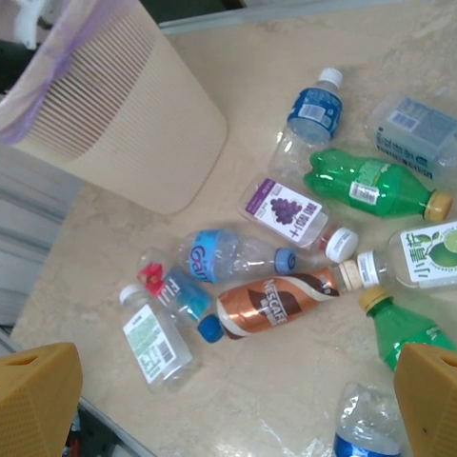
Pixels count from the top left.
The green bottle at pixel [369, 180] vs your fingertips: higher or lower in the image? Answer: higher
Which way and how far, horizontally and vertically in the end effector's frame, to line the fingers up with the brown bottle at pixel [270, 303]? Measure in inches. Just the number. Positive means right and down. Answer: 1.4, 7.4
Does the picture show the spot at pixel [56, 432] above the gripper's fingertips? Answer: no
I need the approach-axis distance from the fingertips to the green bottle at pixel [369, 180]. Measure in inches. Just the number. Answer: 12.2
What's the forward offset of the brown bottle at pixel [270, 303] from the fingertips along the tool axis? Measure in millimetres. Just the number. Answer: 260
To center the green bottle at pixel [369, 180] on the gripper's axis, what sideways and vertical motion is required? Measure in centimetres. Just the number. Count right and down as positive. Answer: 13.9, 6.3
